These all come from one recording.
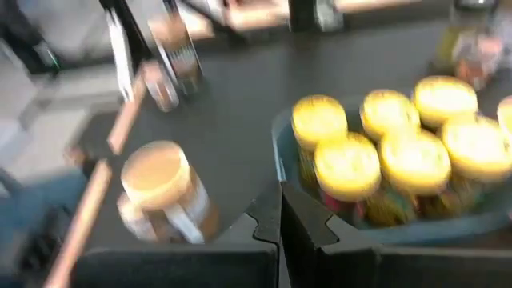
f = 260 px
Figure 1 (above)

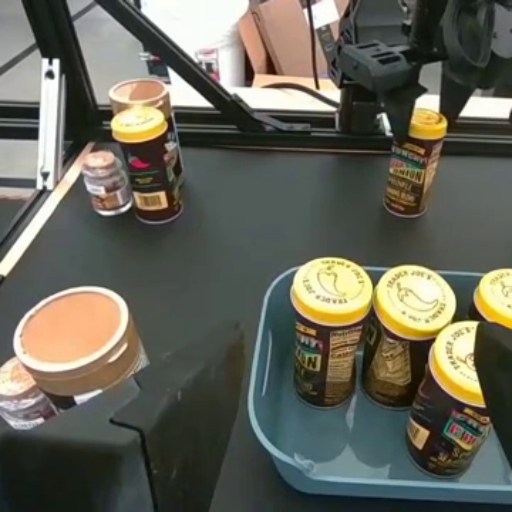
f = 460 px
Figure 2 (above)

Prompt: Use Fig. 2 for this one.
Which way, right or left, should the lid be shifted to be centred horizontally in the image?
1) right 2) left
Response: 2

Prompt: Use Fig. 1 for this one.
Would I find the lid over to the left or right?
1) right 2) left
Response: 1

